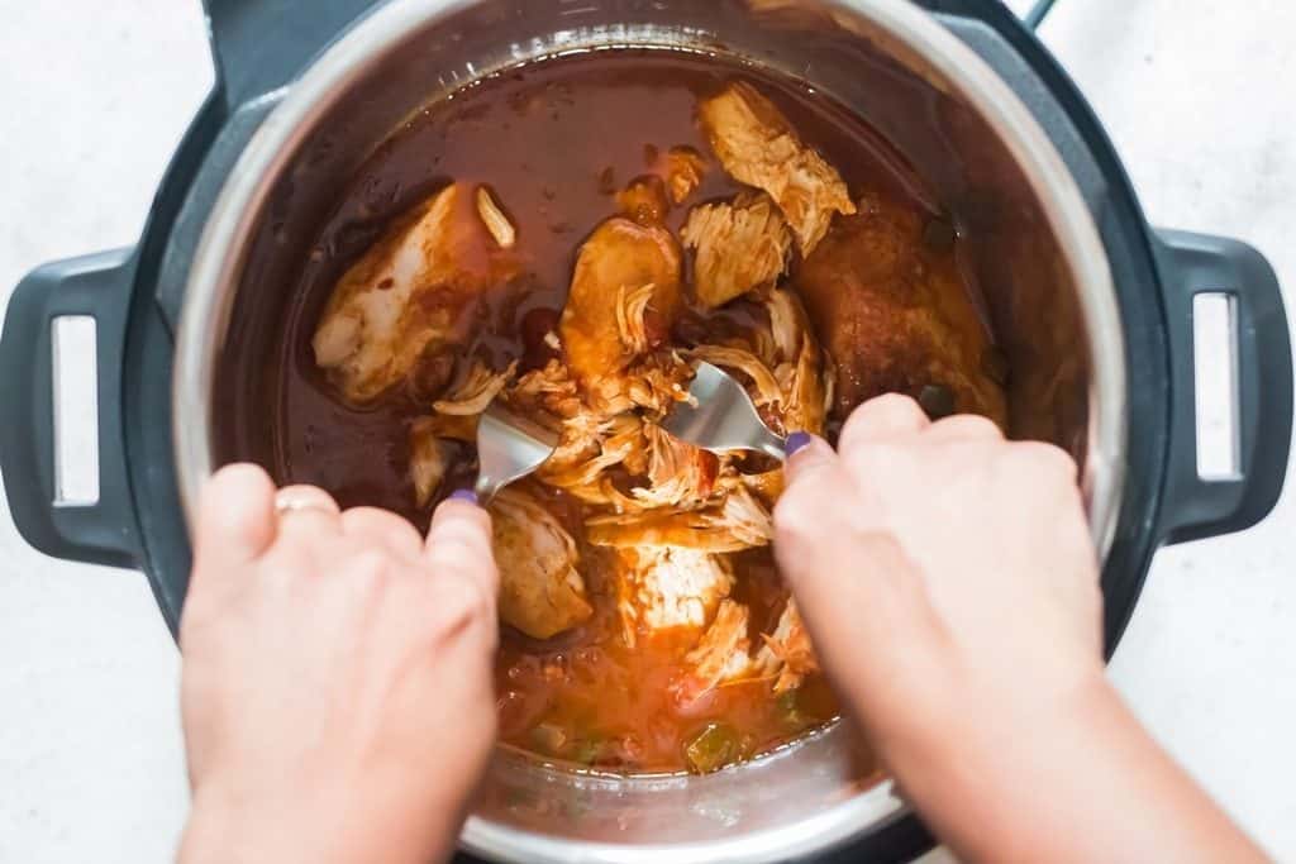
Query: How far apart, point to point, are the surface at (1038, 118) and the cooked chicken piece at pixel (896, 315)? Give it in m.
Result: 0.088
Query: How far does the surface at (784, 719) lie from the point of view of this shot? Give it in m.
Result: 0.522
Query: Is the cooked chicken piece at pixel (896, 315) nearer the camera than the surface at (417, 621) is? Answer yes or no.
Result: no
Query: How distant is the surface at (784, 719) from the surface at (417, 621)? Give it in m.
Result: 0.165
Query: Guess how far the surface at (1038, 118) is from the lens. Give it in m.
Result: 0.443
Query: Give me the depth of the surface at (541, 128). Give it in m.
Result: 0.508
